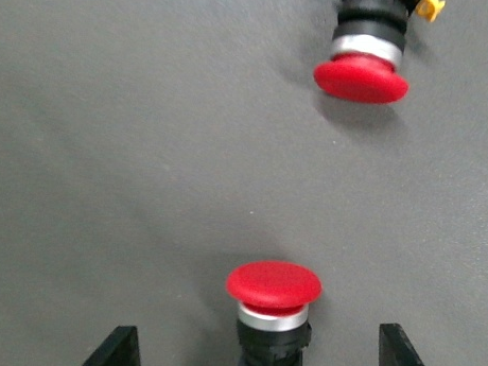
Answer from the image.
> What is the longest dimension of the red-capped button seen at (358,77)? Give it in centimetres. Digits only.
3.7
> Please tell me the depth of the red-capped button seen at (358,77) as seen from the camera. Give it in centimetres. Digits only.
15.7
